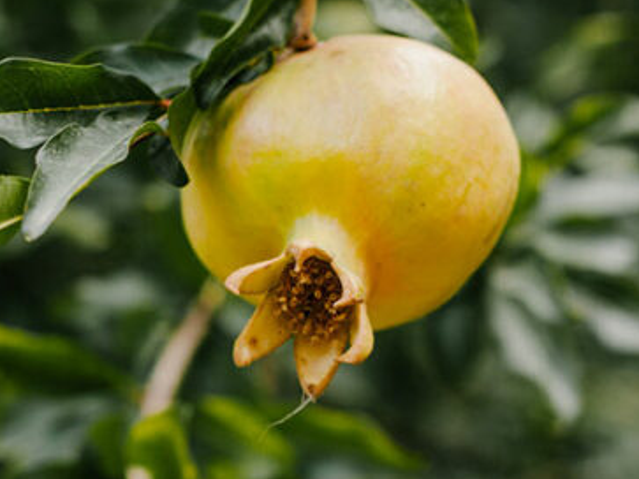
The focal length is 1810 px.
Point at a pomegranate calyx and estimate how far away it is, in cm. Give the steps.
Position in the image: (305, 314)
Edge pixels: (247, 265), (361, 361)
Span in pixels = √((361 - 247)² + (361 - 265)²) = 149 px
Real span ≈ 3.2 cm
Depth = focal length · real span / span in pixels = 1810 · 3.2 / 149 = 38.9 cm
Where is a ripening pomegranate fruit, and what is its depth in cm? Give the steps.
Position in the image: (347, 192)
Edge pixels: (235, 347), (477, 73)
Span in pixels = √((477 - 235)² + (347 - 73)²) = 366 px
Real span ≈ 7.7 cm
Depth = focal length · real span / span in pixels = 1810 · 7.7 / 366 = 38.1 cm
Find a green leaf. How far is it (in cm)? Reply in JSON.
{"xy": [29, 103], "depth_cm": 39.4}
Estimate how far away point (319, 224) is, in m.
0.375
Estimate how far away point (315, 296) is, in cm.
38.6
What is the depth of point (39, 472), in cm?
53.3
